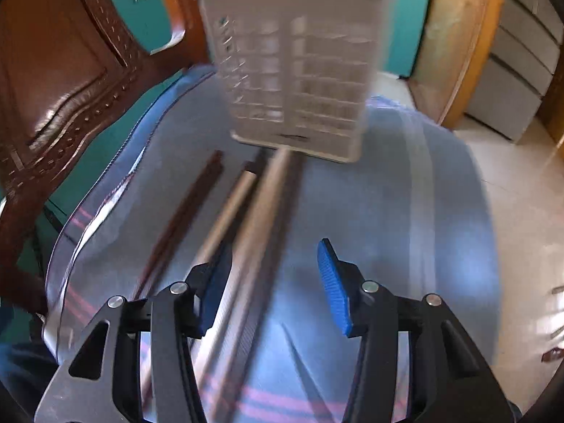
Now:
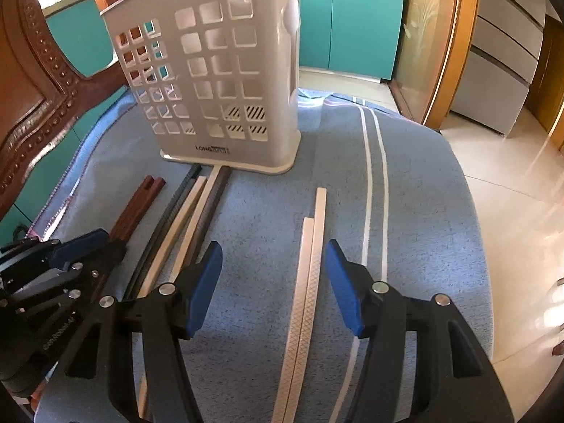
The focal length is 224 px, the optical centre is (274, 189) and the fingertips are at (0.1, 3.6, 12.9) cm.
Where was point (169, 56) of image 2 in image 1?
[278, 54]
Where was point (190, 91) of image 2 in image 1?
[290, 87]
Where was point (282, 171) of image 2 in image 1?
[350, 162]
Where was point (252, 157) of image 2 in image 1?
[328, 147]
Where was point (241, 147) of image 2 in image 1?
[321, 138]
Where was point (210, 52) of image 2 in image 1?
[320, 60]
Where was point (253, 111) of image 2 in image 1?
[345, 112]
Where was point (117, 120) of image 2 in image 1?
[179, 99]
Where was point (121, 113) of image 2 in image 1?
[182, 92]
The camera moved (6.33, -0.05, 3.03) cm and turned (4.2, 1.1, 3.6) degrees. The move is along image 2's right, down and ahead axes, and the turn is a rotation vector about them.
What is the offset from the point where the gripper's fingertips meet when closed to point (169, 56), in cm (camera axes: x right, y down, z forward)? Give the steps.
Same point in image 1: (278, 54)
Lens distortion: too large to triangulate
Depth by eye ≈ 11.7 cm
Right of the camera ≈ -7.0 cm
Down from the camera ≈ -8.8 cm
Offset = (right, down, depth) - fingertips = (-7.0, -8.8, 11.7) - (0.1, 3.6, 12.9) = (-7.1, -12.4, -1.2) cm
If I closed now, would that point be between the fingertips? no
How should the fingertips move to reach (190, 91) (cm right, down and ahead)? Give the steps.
Same point in image 1: (290, 87)
Lens distortion: too large to triangulate
Depth by eye ≈ 13.8 cm
Right of the camera ≈ -5.9 cm
Down from the camera ≈ -6.9 cm
Offset = (right, down, depth) - fingertips = (-5.9, -6.9, 13.8) - (0.1, 3.6, 12.9) = (-6.0, -10.5, 0.9) cm
If I closed now, would that point be between the fingertips? no
